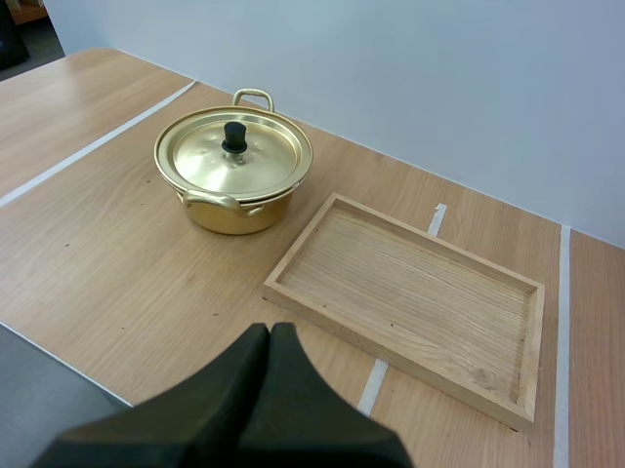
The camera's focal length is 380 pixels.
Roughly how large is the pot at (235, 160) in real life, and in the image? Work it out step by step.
Physical size ≈ 16.4 cm
Edge pixels: (204, 110), (277, 221)
Size in the image = √((277 - 204)² + (221 - 110)²) = 133 px
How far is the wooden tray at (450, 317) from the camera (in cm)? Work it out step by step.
Physical size ≈ 26.1 cm
Edge pixels: (298, 238), (538, 362)
Size in the image = √((538 - 298)² + (362 - 238)²) = 270 px
Distance = focal length × physical size / size in the image = 380 × 26.1 / 270 = 36.7 cm
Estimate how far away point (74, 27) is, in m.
0.687
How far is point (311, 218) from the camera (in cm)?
46.4
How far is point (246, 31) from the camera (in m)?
0.539
